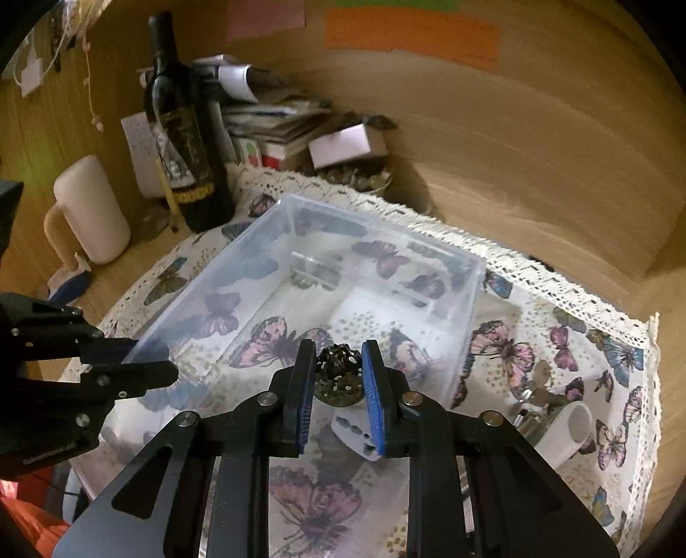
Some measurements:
Query: Check whether the distance from the camera to the spot at 189,377 exceeds 0.1 meters.
(A) Yes
(B) No
Result: A
Query: Estimate depth: the spot at 201,142.
(A) 0.026 meters
(B) 0.231 meters
(C) 0.111 meters
(D) 0.054 meters
Result: B
Query: How far off is the spot at 189,377 from the spot at 465,205?
(A) 0.219 meters
(B) 0.355 meters
Result: B
Query: Need to know the nearer one: the spot at 505,371 or the spot at 266,155.
(A) the spot at 266,155
(B) the spot at 505,371
Result: B
Query: Compute the depth of the spot at 465,205 in camera coordinates.
(A) 0.303 meters
(B) 1.021 meters
(C) 0.556 meters
(D) 1.874 meters
Result: A
Query: distance from camera to the spot at 256,277?
(A) 0.379 meters
(B) 0.205 meters
Result: B
Query: Camera-to-spot at 169,124 range?
(A) 0.377 meters
(B) 0.100 meters
(C) 0.194 meters
Result: C
